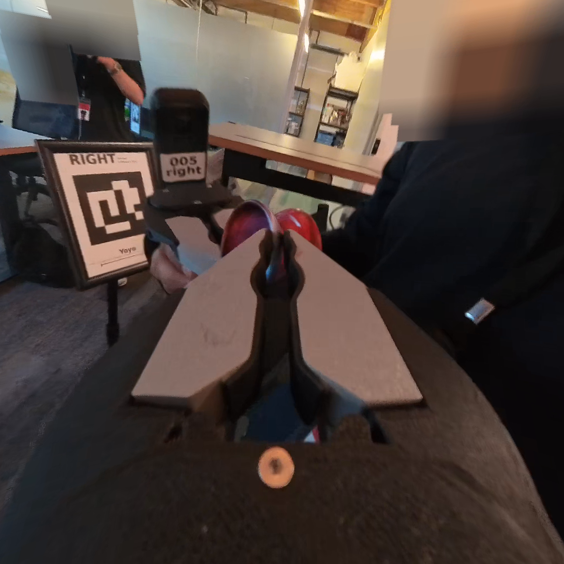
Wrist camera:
Input: Distance of the spot at x=161, y=370 from camera < 3cm? True or false?
Output: false
Input: Distance of the spot at x=411, y=419 from camera < 3cm? True or false?
Output: false
Input: Distance of the spot at x=41, y=327 from camera < 80cm? True or false?
Output: false
Input: Distance of the spot at x=496, y=165 from camera < 38cm? True or false?
Output: true
Input: Distance of the spot at x=138, y=338 from camera < 20cm? True or false?
Output: true
Input: Distance of the spot at x=462, y=345 from camera < 51cm? True or false?
Output: true
Input: What's the distance from my viewpoint to the spot at x=258, y=285?
Output: About 10.3cm from the camera.
